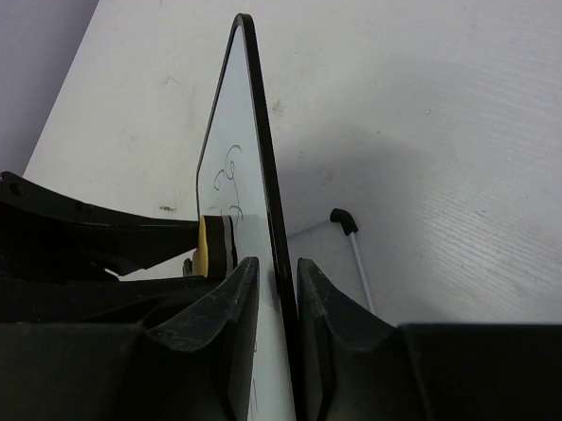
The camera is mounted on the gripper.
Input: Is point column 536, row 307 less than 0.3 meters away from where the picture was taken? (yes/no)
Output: Yes.
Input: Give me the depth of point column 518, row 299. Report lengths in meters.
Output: 0.222
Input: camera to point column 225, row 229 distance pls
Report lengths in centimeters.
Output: 21.8
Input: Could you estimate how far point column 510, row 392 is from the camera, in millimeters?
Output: 30
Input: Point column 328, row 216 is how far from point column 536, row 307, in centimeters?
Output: 15.1
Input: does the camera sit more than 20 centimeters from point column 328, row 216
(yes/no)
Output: Yes.
